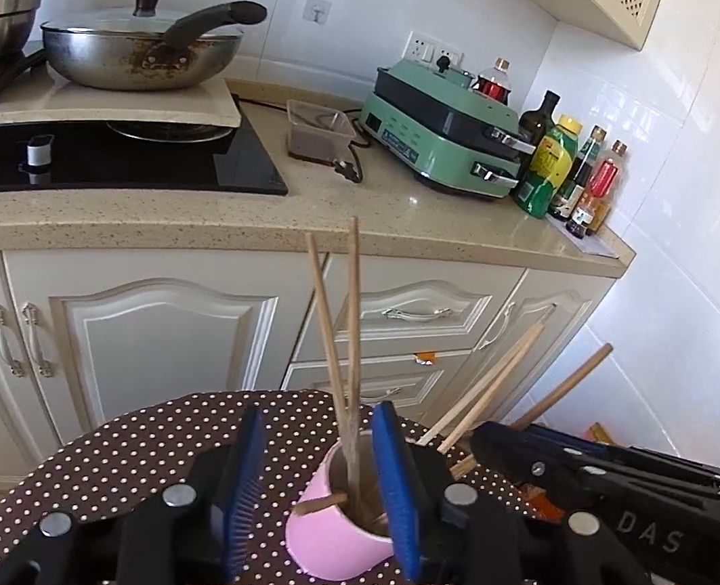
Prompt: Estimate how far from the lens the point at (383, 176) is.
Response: 69.7 cm

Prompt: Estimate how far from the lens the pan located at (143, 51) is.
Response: 38.8 cm

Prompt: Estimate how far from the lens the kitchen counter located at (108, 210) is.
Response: 38.0 cm

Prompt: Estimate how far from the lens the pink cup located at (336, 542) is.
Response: 22.3 cm

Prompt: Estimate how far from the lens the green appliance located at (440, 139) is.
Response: 66.9 cm

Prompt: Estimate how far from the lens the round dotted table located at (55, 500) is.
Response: 22.3 cm

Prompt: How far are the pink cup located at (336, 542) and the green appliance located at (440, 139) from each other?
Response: 62.7 cm

